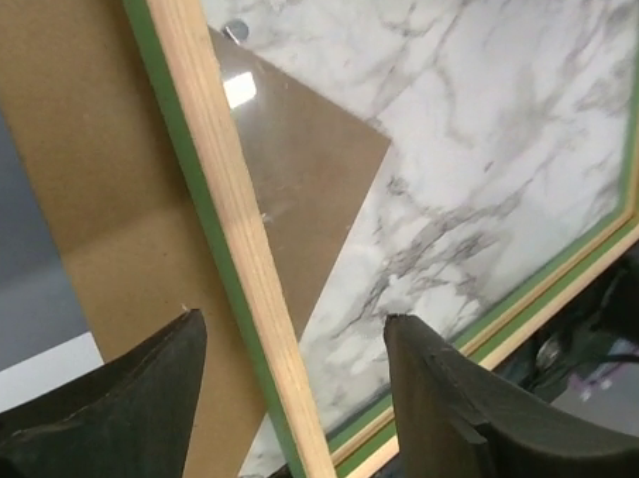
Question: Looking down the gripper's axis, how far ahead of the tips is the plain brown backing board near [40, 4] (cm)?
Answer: 6.7 cm

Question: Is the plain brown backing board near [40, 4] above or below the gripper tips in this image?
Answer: above

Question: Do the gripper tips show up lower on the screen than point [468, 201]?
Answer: yes

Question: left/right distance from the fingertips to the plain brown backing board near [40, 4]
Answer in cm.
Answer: left by 7.0 cm

